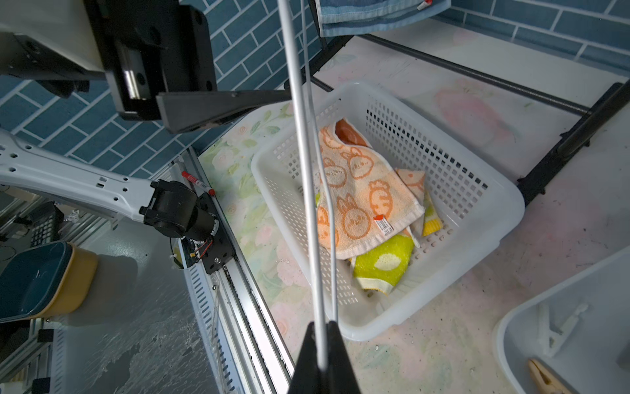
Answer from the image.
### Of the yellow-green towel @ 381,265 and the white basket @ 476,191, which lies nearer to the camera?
the white basket

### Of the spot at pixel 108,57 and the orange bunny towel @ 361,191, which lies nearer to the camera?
the spot at pixel 108,57

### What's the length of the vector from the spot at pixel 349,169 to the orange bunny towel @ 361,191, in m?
0.041 meters

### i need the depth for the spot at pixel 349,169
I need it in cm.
36.7 centimeters

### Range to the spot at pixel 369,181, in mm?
354 millimeters

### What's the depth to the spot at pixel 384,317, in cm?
24.7 centimeters

